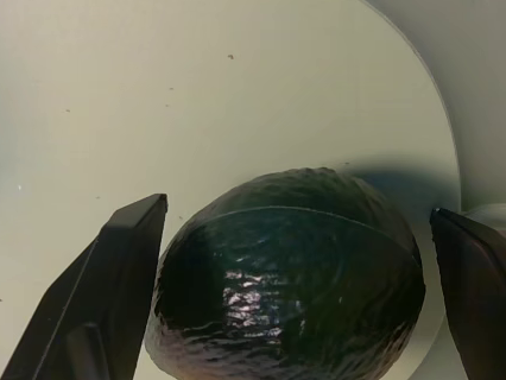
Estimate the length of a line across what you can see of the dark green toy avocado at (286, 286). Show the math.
Real size ≈ 5.8 cm
Opposite edges: (162, 261), (418, 313)
Size in the image = sqrt((418 - 162)^2 + (313 - 261)^2) = 261 px
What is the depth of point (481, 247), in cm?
9.7
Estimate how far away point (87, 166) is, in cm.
16.3
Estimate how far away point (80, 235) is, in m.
0.176
